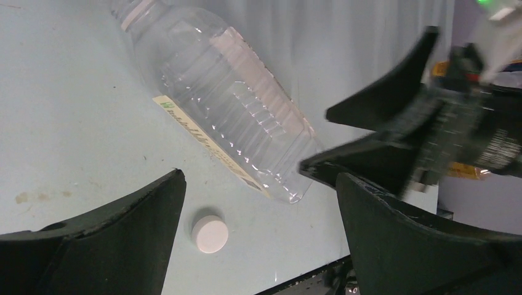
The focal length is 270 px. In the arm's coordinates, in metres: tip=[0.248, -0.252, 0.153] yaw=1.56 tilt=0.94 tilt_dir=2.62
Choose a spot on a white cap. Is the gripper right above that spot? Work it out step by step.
White cap: at (211, 230)
Where the gripper would land: (180, 153)
Offset right in the picture ~ 0.029 m
Offset up in the picture ~ -0.085 m
Picture right, in the arm's axes = (cos(yaw), sin(yaw)) = (cos(1.56), sin(1.56)) = (0.011, 1.000)
Picture up, in the arm's axes = (-sin(yaw), cos(yaw)) = (-1.000, 0.011)
Move = offset right * picture right + offset up * picture up = 0.029 * (0.011, 1.000) + (-0.085) * (-1.000, 0.011) = (0.085, 0.028) m
New position = tip + move = (0.248, -0.252) + (0.085, 0.028) = (0.333, -0.224) m
Distance to move = sqrt(0.085**2 + 0.028**2) = 0.089 m
Lined up (within 0.02 m)? 0.089 >= 0.02, so no
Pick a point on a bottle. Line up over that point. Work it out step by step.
Bottle: at (209, 79)
Where the gripper would land: (180, 153)
Offset right in the picture ~ 0.003 m
Offset up in the picture ~ 0.065 m
Picture right, in the arm's axes = (cos(yaw), sin(yaw)) = (cos(1.56), sin(1.56)) = (0.011, 1.000)
Picture up, in the arm's axes = (-sin(yaw), cos(yaw)) = (-1.000, 0.011)
Move = offset right * picture right + offset up * picture up = 0.003 * (0.011, 1.000) + 0.065 * (-1.000, 0.011) = (-0.065, 0.004) m
New position = tip + move = (0.248, -0.252) + (-0.065, 0.004) = (0.183, -0.248) m
Distance to move = sqrt((-0.065)**2 + 0.004**2) = 0.065 m
Lined up before moving (within 0.02 m)? 0.065 >= 0.02, so no
